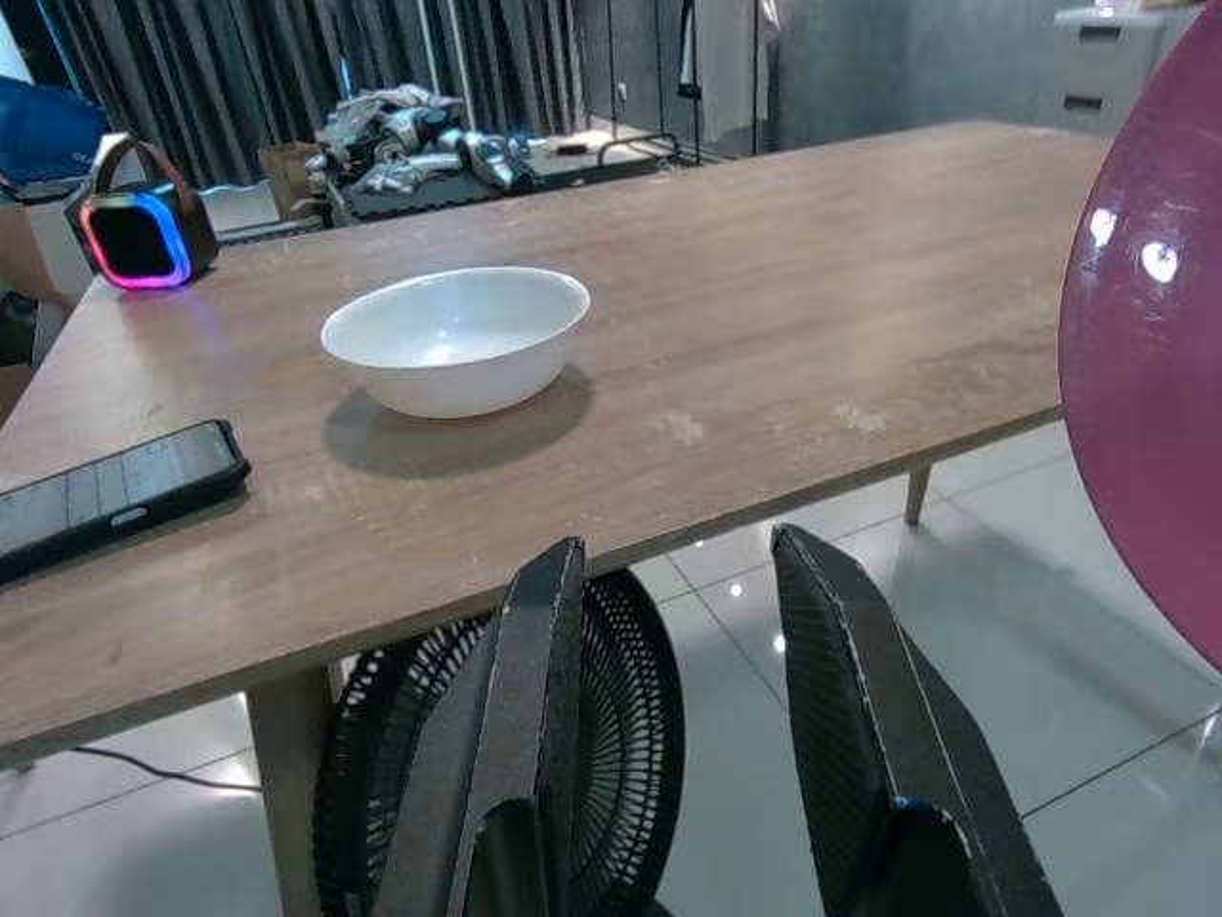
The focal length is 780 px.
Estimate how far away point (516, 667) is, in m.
0.077
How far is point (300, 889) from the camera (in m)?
0.450
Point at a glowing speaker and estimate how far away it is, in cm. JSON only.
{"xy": [140, 235], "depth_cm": 65.8}
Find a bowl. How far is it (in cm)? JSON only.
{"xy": [453, 335], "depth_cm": 48.6}
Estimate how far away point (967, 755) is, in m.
0.070
